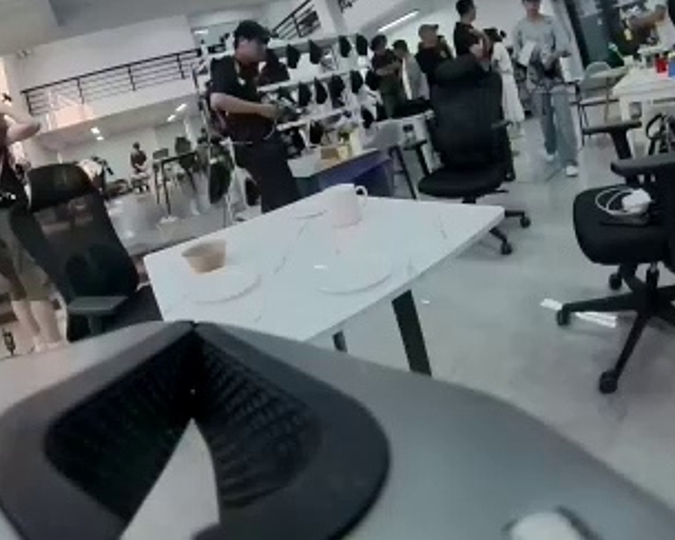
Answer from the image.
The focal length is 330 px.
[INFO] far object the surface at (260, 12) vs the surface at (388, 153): The surface at (260, 12).
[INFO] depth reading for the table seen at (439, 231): 0.7 m.
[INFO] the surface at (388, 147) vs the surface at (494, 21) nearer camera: The surface at (388, 147).
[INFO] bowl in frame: 1.
